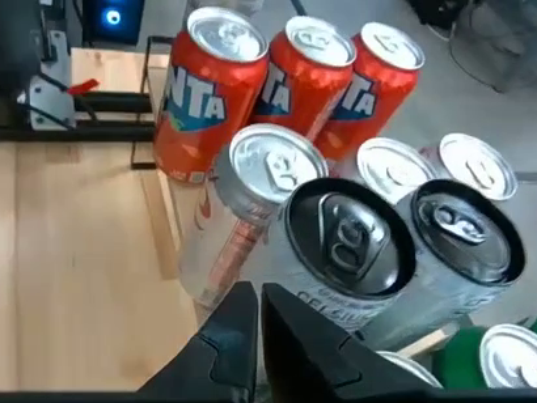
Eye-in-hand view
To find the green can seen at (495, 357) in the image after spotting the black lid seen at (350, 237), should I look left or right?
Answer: Right.
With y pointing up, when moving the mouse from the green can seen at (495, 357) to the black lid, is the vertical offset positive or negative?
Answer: Positive.
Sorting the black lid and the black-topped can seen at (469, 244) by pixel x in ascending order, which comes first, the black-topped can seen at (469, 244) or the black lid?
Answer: The black lid.
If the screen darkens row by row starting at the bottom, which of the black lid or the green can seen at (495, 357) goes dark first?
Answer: The green can.
